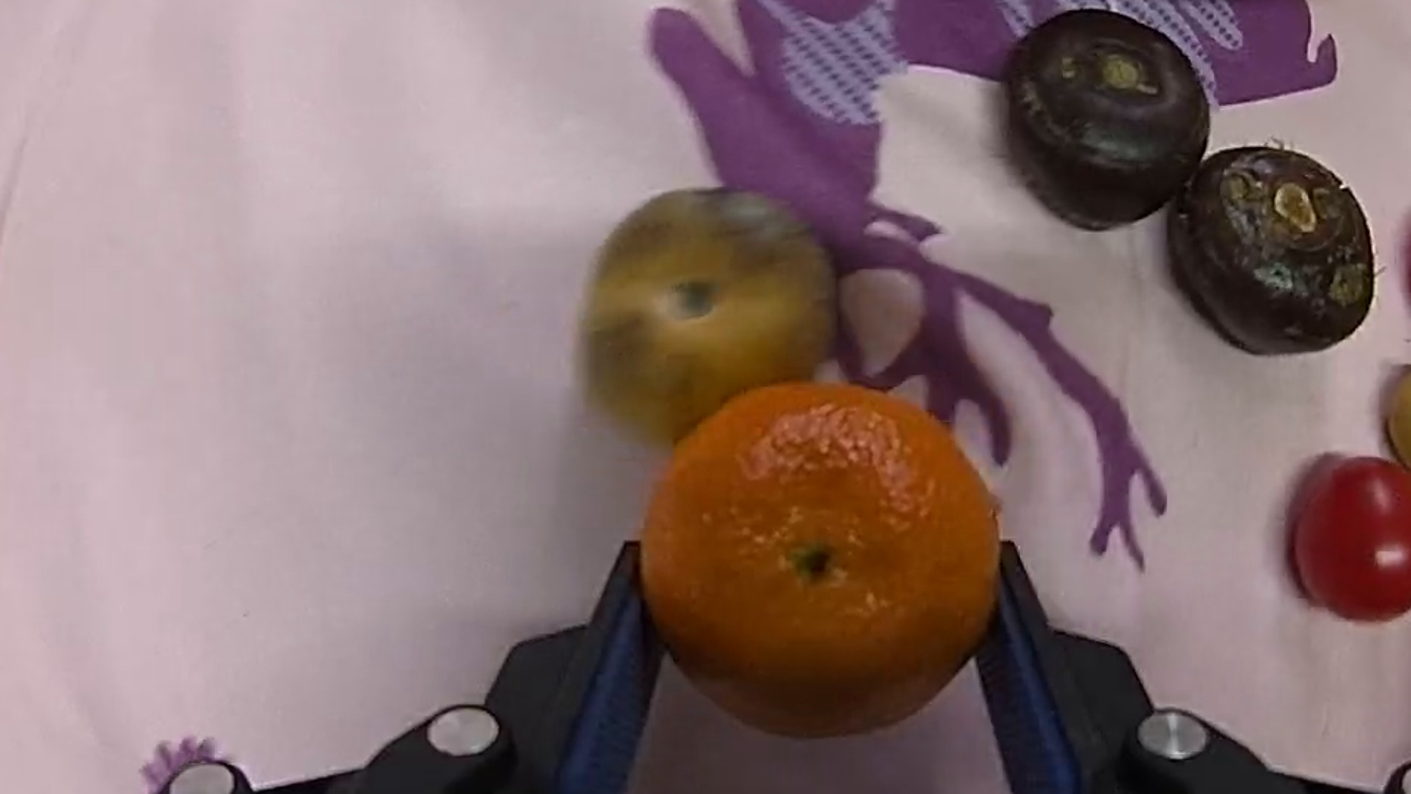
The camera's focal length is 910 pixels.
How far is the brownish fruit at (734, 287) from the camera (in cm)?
13.6
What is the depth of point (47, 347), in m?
0.140
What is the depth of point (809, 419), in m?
0.108
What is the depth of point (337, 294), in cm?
15.1
